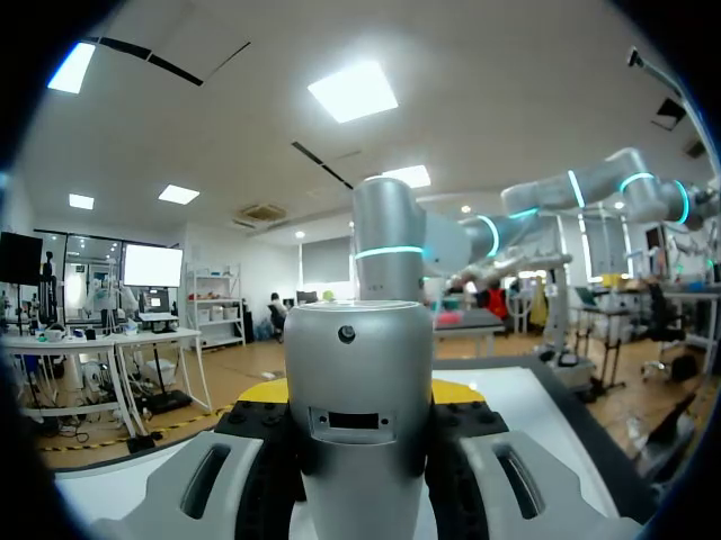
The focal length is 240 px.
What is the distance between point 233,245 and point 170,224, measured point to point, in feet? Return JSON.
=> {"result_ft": 5.3}
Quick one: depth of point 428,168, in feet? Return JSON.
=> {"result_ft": 9.7}
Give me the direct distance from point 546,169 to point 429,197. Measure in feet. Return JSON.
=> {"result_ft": 6.8}
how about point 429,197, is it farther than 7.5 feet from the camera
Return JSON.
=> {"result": true}
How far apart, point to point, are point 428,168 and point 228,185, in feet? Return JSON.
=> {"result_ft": 9.3}
